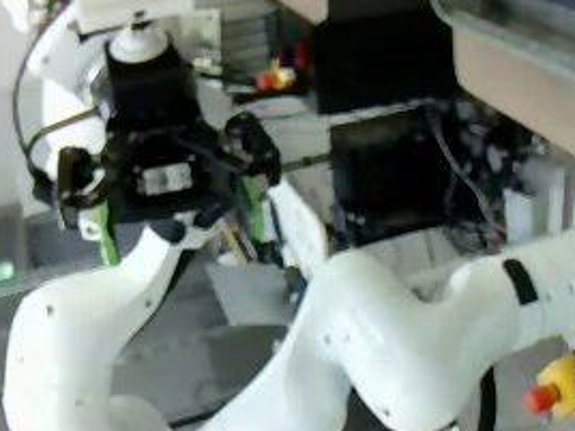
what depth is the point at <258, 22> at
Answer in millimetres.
Roughly 2138mm.

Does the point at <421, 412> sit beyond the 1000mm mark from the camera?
no

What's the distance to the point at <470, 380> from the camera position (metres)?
Approximately 0.764m.

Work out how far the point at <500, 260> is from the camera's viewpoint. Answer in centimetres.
Maybe 83.2cm.

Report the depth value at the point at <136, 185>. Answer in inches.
20.9in.

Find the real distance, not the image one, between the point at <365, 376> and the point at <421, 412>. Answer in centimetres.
Straight line: 6.8cm.

